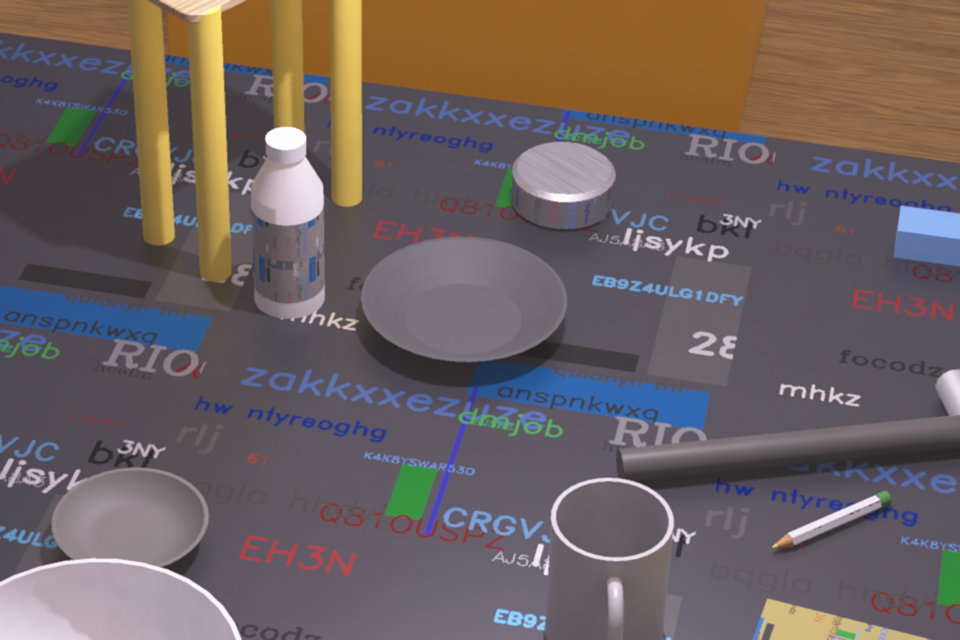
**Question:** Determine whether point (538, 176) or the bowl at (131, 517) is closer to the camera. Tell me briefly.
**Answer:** Closer: the bowl at (131, 517)

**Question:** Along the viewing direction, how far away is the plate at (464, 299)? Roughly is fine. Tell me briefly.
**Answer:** Maybe 2.0 metres.

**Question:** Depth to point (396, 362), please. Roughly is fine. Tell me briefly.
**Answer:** It's 1.9 metres away.

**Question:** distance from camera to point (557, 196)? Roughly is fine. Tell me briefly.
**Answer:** Depth: 2.1 metres.

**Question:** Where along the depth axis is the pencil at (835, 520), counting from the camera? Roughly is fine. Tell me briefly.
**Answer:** 1.8 metres from the camera.

